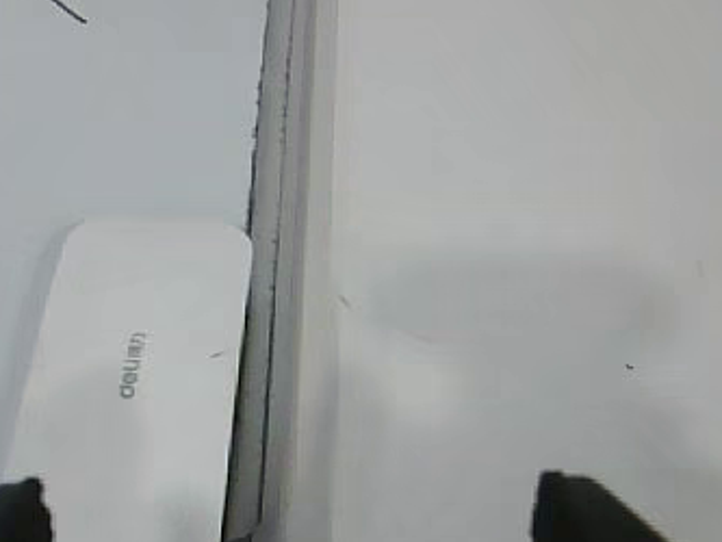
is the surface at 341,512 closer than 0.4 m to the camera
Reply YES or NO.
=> YES.
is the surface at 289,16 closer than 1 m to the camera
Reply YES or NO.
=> YES.
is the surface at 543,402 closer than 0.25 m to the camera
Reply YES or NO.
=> NO.
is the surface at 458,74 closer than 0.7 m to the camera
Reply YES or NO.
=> YES.
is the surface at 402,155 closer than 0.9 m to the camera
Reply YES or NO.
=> YES.
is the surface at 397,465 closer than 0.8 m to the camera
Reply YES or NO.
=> YES.
